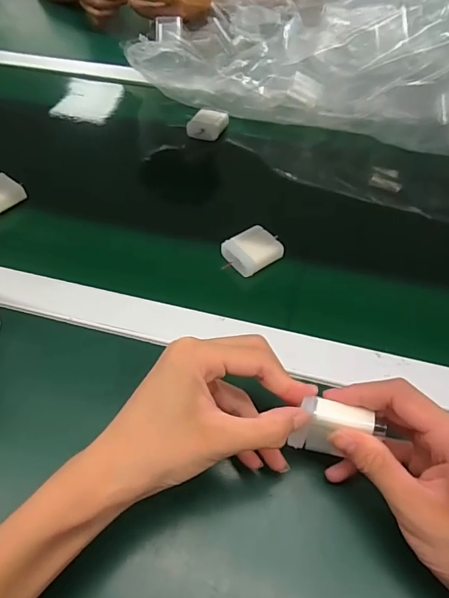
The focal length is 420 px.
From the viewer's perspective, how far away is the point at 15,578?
209 mm

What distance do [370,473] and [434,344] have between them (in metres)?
0.488

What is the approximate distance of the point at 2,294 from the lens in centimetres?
34.8

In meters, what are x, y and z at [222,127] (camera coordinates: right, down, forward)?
(-0.003, -0.226, 0.567)

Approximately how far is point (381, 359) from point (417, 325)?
375mm

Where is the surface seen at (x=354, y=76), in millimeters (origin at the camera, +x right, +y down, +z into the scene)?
(164, -280, 538)

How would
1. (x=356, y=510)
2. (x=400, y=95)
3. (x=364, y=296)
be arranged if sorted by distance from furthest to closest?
(x=364, y=296) > (x=400, y=95) > (x=356, y=510)

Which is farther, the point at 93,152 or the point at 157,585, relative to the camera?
the point at 93,152

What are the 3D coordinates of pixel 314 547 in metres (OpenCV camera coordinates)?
(0.059, 0.161, 0.270)

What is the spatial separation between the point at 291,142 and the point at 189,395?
1.576ft

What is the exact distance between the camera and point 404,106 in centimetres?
51.1

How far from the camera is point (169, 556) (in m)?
0.264

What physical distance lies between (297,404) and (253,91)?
0.468m

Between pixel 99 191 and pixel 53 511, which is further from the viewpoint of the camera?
pixel 99 191

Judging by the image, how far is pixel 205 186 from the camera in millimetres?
1100

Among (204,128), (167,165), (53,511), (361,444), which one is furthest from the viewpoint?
(167,165)

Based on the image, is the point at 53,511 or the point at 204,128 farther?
the point at 204,128

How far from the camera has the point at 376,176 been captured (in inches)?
23.77

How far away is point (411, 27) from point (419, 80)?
0.095m

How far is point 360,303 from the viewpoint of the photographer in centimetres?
68.8

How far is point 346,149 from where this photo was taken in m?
0.603

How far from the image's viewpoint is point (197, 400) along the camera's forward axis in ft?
0.782
